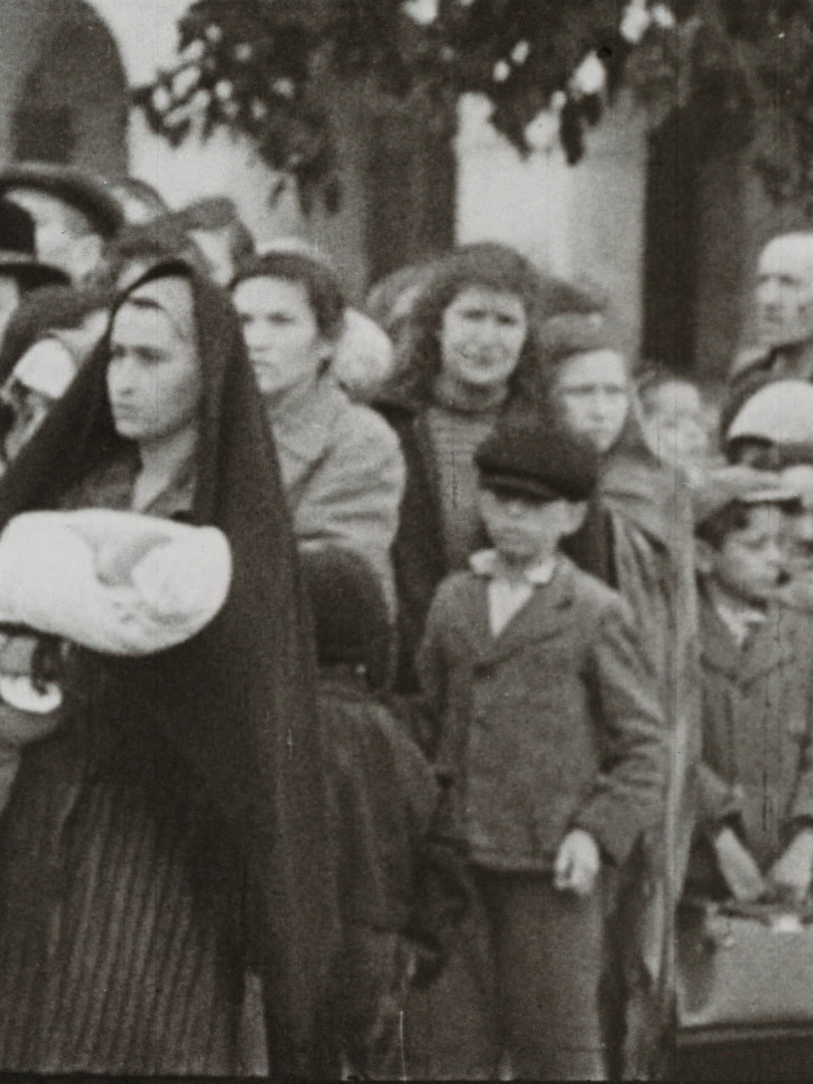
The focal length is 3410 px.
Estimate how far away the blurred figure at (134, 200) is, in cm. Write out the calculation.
Opposite edges: (126, 175), (151, 223)
True size ≈ 12.1 cm
Apparent size = √((151 - 126)² + (223 - 175)²) = 54 px
Distance from the camera = focal length · true size / apparent size = 3410 · 12.1 / 54 = 764.1 cm
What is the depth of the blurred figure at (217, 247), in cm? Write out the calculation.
Opposite edges: (179, 208), (231, 282)
True size ≈ 20.0 cm
Apparent size = √((231 - 179)² + (282 - 208)²) = 90 px
Distance from the camera = focal length · true size / apparent size = 3410 · 20.0 / 90 = 757.8 cm
